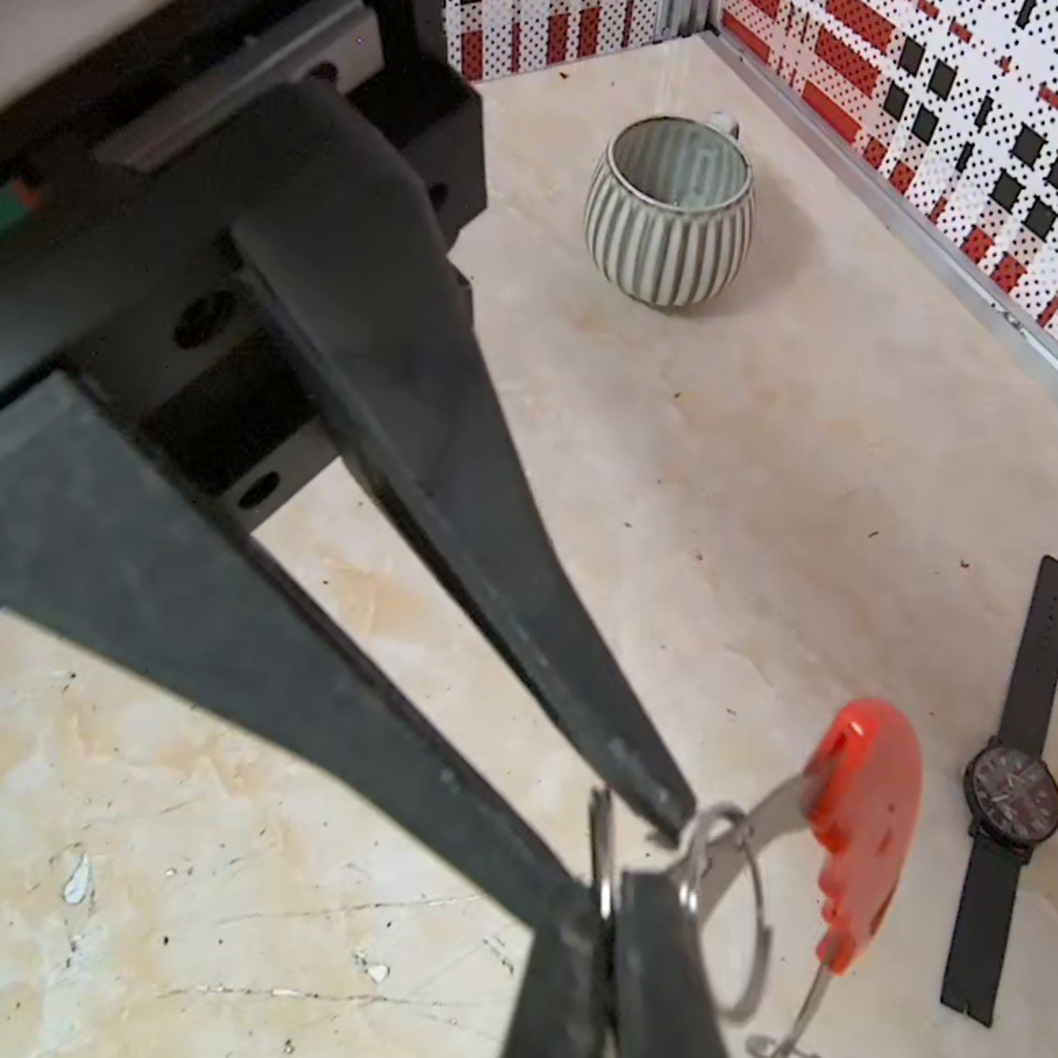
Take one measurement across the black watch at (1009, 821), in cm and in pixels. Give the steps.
Physical span: about 19.0 cm
Endpoints: (989, 1023), (1032, 594)
Span in the image = sqrt((1032 - 989)^2 + (1023 - 594)^2) = 431 px
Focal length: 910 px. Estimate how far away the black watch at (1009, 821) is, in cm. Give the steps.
Depth = focal length * physical span / span in the image = 910 * 19.0 / 431 = 40.1 cm
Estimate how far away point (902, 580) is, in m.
0.468
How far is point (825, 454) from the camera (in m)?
0.514
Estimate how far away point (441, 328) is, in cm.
10.6
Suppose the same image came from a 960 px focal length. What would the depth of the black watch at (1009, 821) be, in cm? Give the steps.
Depth = focal length * physical span / span in the image = 960 * 19.0 / 431 = 42.3 cm
